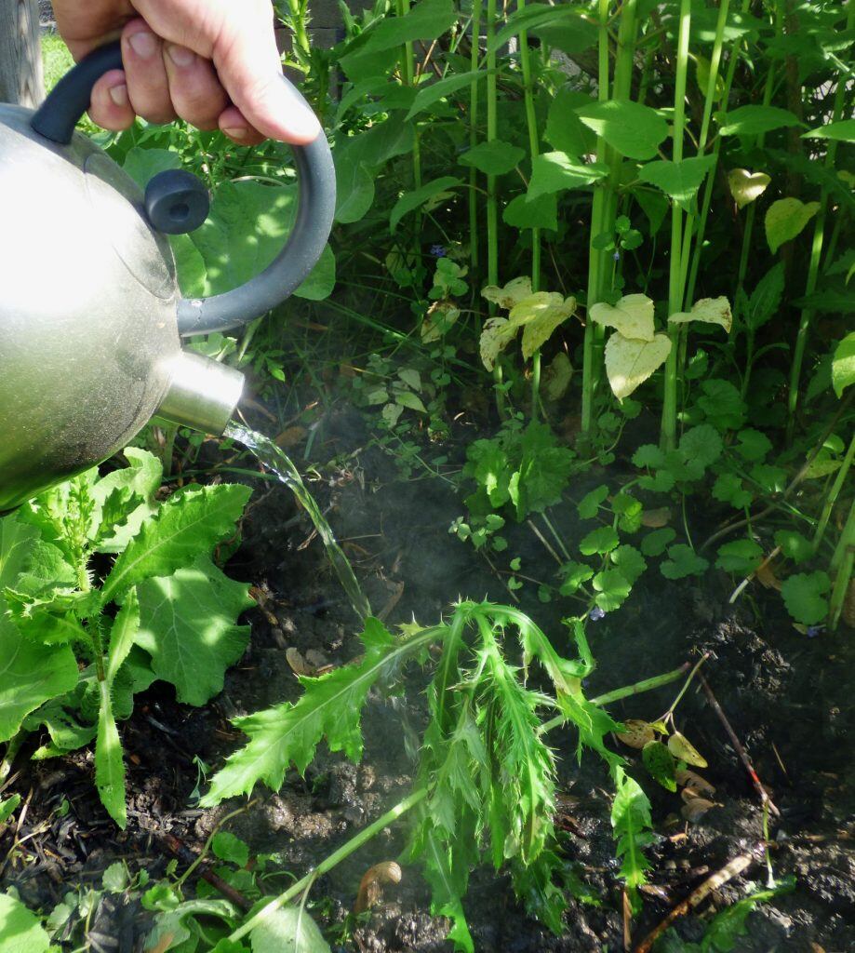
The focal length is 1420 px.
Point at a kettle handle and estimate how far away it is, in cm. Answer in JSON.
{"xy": [285, 261], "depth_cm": 76.4}
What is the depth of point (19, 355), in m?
0.689
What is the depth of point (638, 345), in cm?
103.4
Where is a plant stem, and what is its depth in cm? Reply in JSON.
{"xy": [329, 862], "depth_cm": 90.2}
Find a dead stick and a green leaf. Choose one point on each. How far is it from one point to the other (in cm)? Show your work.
Dead stick: pixel (738, 748), depth ≈ 102.0 cm
Green leaf: pixel (311, 718), depth ≈ 87.8 cm
Gap in the image plane ≈ 29.9 cm
Depth gap = 102.0 − 87.8 = 14.2 cm
Total distance = √(gap in the image plane² + depth gap²) = √(29.9² + 14.2²) = 33.1 cm
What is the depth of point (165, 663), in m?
1.070
